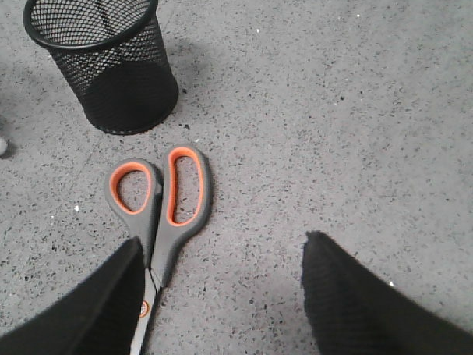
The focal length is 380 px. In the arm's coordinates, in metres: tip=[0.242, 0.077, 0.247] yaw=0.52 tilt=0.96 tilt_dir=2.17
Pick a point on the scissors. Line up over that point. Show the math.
Scissors: at (164, 236)
Going straight down, the gripper lands at: (256, 339)
Offset right in the image ≈ -0.056 m
Offset up in the image ≈ 0.063 m
Image right, in the arm's axes = (cos(yaw), sin(yaw)) = (cos(0.52), sin(0.52)) = (0.868, 0.497)
Image up, in the arm's axes = (-sin(yaw), cos(yaw)) = (-0.497, 0.868)
Move = offset right × image right + offset up × image up = -0.056 × (0.868, 0.497) + 0.063 × (-0.497, 0.868) = (-0.080, 0.027) m
Target = tip + move = (0.242, 0.077) + (-0.080, 0.027) = (0.162, 0.104) m
Distance to move = √((-0.080)² + 0.027²) = 0.084 m
Lined up before the move (within 0.02 m)? 0.084 ≥ 0.02, so no
